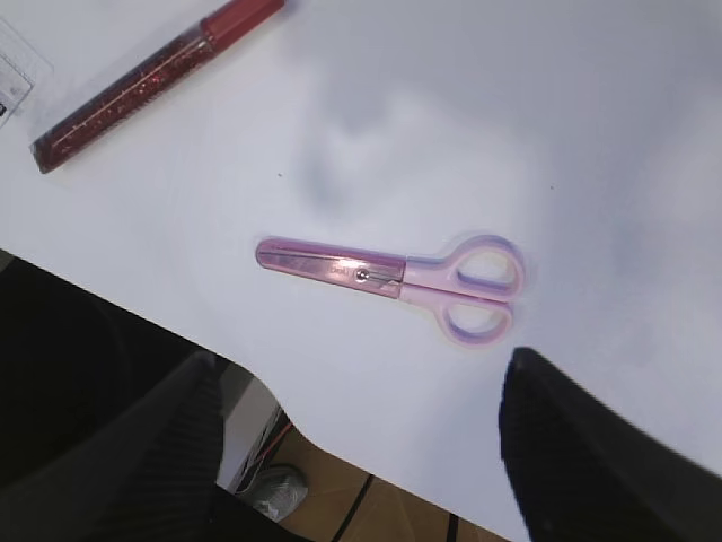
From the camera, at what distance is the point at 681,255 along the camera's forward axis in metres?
0.242

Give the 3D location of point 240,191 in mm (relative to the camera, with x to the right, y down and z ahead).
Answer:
(-55, -27, 250)

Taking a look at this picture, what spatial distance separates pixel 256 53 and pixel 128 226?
0.332 feet

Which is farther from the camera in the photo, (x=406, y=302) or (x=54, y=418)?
(x=54, y=418)

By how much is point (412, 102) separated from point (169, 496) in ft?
0.591

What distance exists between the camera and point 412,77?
0.744ft

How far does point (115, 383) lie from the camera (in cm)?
43.3

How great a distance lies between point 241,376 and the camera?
28.30 inches

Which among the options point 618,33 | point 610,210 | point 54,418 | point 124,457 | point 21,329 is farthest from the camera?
point 21,329

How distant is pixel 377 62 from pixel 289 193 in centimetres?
6.8

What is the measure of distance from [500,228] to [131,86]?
0.547 ft

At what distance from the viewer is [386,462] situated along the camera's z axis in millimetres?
294

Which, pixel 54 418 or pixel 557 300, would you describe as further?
pixel 54 418

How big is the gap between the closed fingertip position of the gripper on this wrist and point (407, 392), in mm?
166

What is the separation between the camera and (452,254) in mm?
250

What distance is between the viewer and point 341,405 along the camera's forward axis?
285mm

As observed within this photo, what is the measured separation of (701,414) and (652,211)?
0.108m

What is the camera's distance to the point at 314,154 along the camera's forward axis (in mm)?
241

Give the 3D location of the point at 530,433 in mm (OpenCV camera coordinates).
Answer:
(31, 34, 102)

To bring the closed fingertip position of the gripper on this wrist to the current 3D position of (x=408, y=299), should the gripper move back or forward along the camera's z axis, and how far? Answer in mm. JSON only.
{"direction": "forward", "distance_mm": 133}

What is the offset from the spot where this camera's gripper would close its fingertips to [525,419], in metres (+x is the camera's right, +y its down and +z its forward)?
(0.032, 0.006, -0.017)

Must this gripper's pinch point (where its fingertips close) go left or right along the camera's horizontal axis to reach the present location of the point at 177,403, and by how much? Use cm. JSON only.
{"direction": "left", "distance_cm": 3.0}

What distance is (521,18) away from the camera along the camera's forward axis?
0.709 feet

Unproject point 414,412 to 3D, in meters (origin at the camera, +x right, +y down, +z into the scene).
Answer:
(0.026, 0.083, 0.282)

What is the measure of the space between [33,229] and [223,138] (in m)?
0.106

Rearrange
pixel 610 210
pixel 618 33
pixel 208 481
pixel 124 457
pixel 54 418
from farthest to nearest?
pixel 54 418, pixel 610 210, pixel 618 33, pixel 208 481, pixel 124 457

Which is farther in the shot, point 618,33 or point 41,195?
point 41,195
